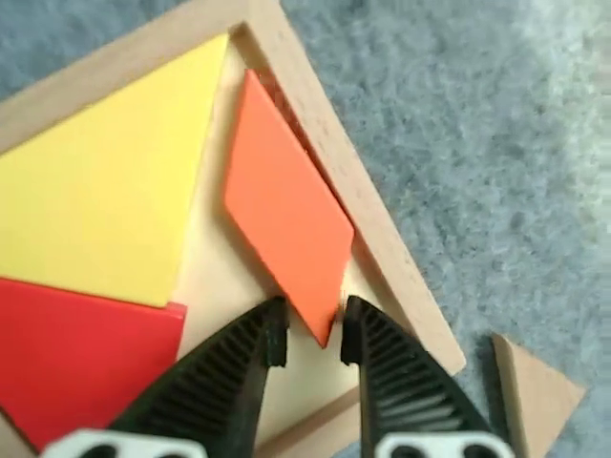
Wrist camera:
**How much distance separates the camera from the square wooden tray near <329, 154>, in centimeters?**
11.3cm

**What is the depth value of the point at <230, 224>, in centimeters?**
11.7cm

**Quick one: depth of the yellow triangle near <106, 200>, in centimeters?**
10.2cm

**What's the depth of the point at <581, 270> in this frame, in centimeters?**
14.1cm

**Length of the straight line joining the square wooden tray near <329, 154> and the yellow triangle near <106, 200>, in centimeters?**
5.6cm

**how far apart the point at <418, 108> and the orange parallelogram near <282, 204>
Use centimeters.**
4.9cm

